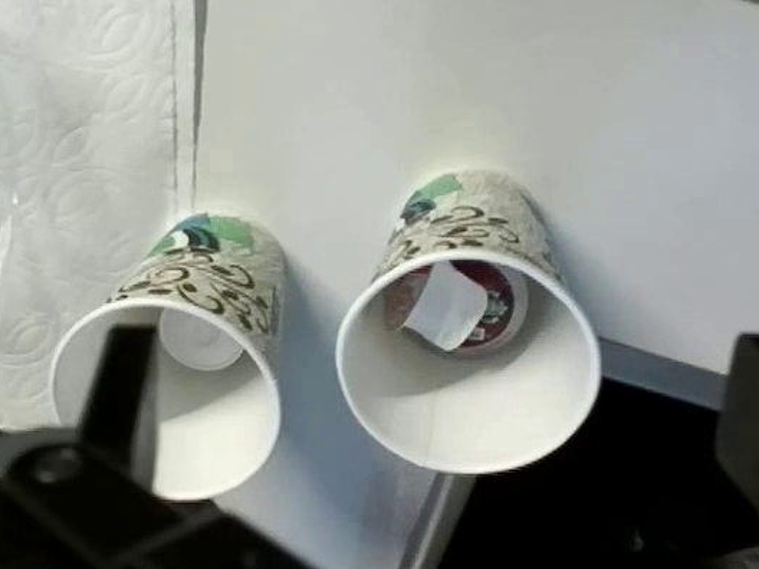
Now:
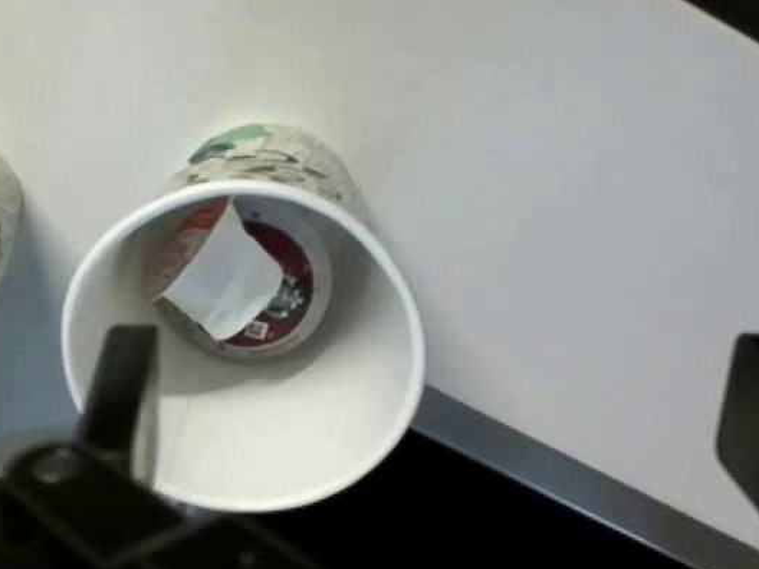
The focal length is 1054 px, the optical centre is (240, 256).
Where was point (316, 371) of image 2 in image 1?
[525, 360]
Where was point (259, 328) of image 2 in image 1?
[479, 332]
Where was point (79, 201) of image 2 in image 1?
[324, 250]
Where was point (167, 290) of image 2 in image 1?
[406, 322]
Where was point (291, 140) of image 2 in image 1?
[478, 188]
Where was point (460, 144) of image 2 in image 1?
[619, 157]
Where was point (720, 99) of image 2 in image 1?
out of view
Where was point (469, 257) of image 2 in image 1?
[644, 243]
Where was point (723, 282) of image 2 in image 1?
out of view
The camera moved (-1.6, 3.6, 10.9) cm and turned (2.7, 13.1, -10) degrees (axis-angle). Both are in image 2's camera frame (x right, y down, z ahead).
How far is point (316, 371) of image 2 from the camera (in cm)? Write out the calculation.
Same point in image 1: (525, 360)
Lens distortion: small
Corrected for the turn = (525, 360) rotated by (-2.7, -13.1, 10) degrees = (254, 432)
Parallax in x = 254 - 316 = -62 px
Pixels from centre = 254 - 240 = 14 px
Depth = (focal length · move right - pixels from centre · move ahead) / parallax = (1054 · (-1.6) - 14 · 10.9) / (-62) = (-1686.4 - 152.6) / (-62) = -1839 / (-62) = 29.7 cm
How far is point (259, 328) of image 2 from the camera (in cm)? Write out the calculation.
Same point in image 1: (479, 332)
Lens distortion: small
Corrected for the turn = (479, 332) rotated by (-2.7, -13.1, 10) degrees = (215, 399)
Parallax in y = 399 - 328 = 71 px
Pixels from centre = 399 - 256 = 143 px
Depth = (focal length · move down - pixels from centre · move ahead) / parallax = (1054 · 3.6 - 143 · 10.9) / 71 = (3794.4 - 1558.7) / 71 = 2235.7 / 71 = 31.5 cm
